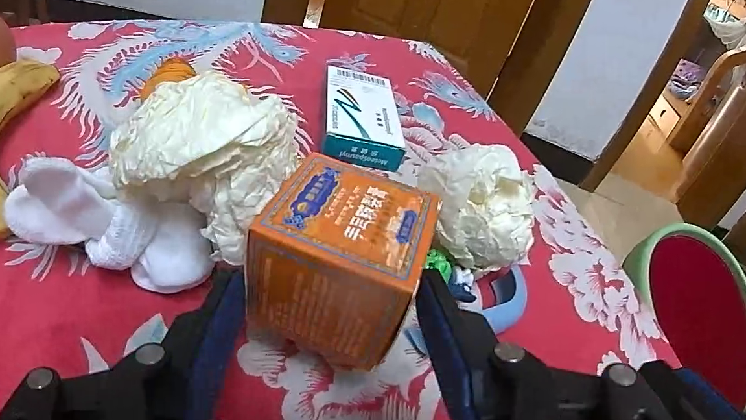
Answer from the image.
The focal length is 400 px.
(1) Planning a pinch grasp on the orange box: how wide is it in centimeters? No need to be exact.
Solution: 5 centimeters
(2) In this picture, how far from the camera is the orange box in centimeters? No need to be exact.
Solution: 10 centimeters
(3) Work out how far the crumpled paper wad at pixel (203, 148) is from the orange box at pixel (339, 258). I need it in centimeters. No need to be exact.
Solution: 5 centimeters
